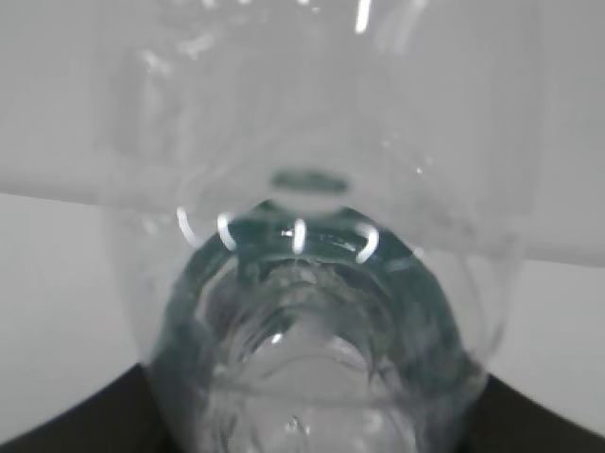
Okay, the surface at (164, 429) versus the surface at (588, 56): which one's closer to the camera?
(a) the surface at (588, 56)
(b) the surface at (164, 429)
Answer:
(b)
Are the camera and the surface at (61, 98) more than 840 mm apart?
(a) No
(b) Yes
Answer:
(a)
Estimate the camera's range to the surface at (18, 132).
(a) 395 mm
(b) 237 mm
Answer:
(a)
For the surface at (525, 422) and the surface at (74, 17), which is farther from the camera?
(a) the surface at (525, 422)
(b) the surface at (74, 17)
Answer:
(b)
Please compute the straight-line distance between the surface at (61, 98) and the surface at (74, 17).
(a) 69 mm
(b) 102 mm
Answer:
(a)
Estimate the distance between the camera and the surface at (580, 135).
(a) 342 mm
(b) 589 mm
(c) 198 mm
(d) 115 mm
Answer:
(a)
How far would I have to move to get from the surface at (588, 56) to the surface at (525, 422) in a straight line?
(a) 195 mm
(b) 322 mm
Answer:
(b)
